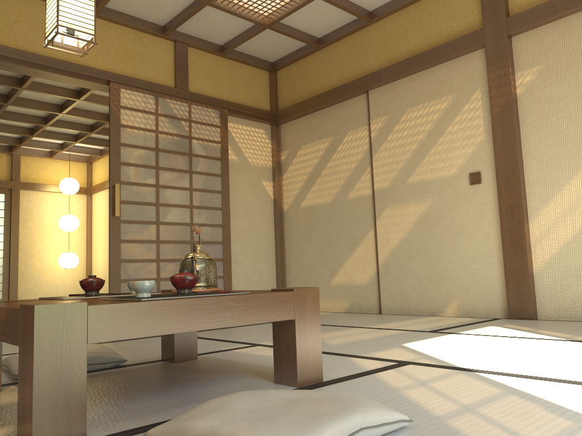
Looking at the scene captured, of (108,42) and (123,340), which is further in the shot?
(108,42)

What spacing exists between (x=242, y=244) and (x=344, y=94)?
196cm

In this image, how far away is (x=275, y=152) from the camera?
19.8ft

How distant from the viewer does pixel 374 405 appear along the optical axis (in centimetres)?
125

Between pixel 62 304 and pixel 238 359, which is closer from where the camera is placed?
pixel 62 304

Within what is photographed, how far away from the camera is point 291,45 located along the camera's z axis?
18.7 feet

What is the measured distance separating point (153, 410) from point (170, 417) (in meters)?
0.12

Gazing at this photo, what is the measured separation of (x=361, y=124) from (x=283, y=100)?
1.28 meters

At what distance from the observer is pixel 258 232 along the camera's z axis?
5.81 meters

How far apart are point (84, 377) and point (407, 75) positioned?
13.7ft

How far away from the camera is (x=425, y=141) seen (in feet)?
15.0

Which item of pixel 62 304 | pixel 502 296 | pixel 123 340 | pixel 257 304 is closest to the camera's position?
pixel 62 304

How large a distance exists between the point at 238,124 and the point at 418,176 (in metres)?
2.23

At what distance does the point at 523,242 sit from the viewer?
150 inches

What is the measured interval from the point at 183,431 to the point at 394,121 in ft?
13.6

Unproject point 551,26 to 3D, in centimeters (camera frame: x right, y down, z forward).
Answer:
(197, -145, 381)

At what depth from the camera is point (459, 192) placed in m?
4.31

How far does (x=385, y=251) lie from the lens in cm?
486

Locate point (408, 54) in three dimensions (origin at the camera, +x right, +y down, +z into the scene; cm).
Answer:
(111, -155, 476)

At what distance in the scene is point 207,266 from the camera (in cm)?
221

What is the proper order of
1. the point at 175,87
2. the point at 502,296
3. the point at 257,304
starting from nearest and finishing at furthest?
1. the point at 257,304
2. the point at 502,296
3. the point at 175,87

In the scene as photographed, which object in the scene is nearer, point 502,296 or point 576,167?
point 576,167

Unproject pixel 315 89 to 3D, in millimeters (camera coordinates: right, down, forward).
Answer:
(278, -1441, 5668)
